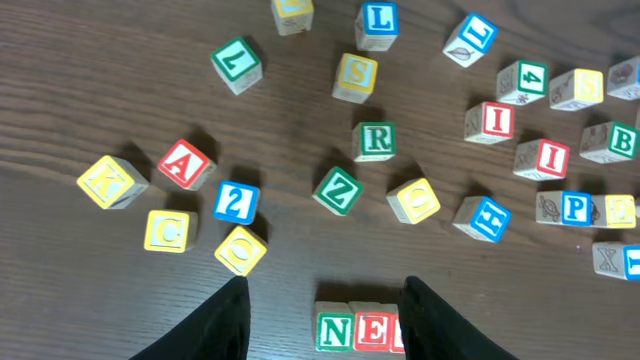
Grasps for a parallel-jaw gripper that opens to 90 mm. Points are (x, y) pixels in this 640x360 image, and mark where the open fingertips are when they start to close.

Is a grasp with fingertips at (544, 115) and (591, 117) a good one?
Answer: No

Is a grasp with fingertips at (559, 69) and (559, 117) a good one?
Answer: Yes

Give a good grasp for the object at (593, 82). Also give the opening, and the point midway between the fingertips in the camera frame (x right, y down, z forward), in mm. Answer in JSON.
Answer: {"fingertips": [[567, 68], [568, 120]], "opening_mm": 54, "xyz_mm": [248, -87, 324]}

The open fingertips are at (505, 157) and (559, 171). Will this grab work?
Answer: Yes

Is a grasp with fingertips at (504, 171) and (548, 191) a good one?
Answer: No

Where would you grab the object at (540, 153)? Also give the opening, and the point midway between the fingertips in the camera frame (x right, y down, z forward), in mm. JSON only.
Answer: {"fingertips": [[528, 188], [539, 137]], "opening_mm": 52, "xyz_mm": [206, -17, 313]}

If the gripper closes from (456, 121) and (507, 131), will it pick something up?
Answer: Yes

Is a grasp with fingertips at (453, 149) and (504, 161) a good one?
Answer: No

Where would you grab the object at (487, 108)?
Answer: [[454, 112], [507, 141]]

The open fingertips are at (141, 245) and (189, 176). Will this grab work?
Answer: No

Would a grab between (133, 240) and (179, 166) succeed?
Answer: No

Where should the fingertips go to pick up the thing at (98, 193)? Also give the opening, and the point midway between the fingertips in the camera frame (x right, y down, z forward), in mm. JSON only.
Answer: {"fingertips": [[95, 206], [147, 161]], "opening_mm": 53, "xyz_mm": [-164, 3, 263]}

